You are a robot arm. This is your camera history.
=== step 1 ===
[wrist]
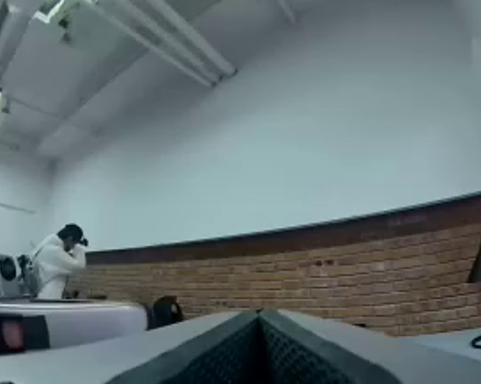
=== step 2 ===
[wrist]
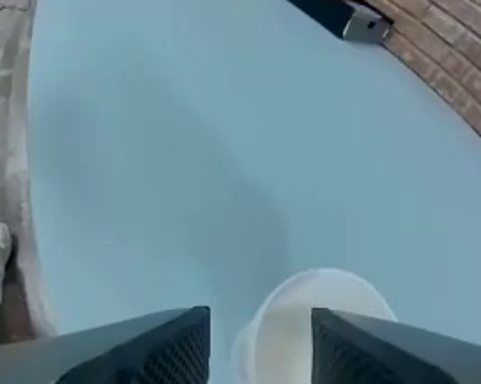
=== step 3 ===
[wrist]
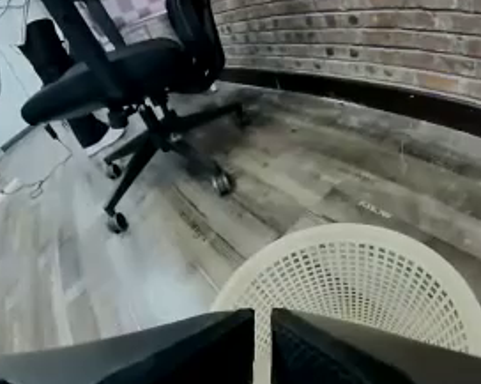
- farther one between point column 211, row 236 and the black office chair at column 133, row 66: point column 211, row 236
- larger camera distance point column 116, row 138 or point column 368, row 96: point column 116, row 138
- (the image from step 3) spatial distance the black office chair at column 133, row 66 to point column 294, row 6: 0.64 metres
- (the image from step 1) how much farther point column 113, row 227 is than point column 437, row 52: 1.43 metres
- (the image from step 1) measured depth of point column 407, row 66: 1.32 metres
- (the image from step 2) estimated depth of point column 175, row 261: 0.19 metres
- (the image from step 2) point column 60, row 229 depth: 0.17 metres
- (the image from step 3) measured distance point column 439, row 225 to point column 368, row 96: 0.54 metres
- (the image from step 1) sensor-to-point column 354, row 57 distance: 1.54 metres
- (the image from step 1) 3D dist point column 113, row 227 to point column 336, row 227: 2.20 metres
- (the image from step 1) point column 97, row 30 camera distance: 2.10 metres
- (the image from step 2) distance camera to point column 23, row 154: 0.97 metres
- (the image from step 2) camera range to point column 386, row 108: 0.41 metres
